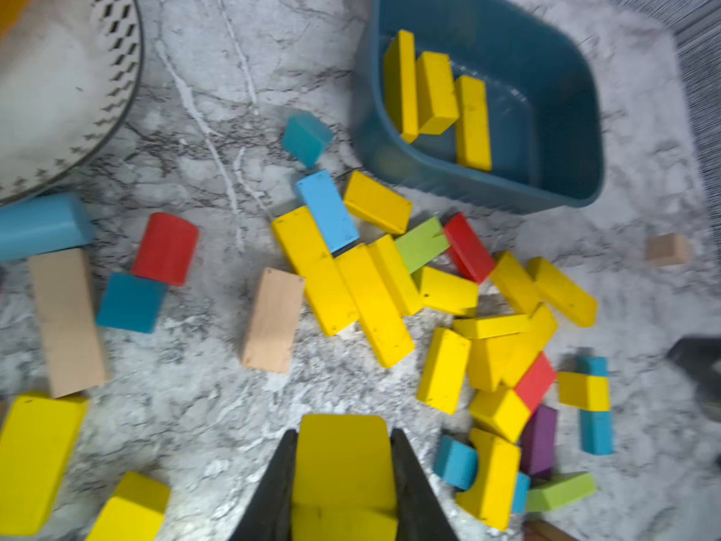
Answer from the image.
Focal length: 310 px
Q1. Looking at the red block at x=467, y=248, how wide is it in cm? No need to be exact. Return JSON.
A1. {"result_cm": 3}

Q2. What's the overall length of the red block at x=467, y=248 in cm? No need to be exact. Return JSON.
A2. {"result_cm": 6}

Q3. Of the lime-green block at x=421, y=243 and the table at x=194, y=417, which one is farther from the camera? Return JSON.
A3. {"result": "lime-green block"}

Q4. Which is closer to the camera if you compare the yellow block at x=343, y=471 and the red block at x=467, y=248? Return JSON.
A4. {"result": "yellow block"}

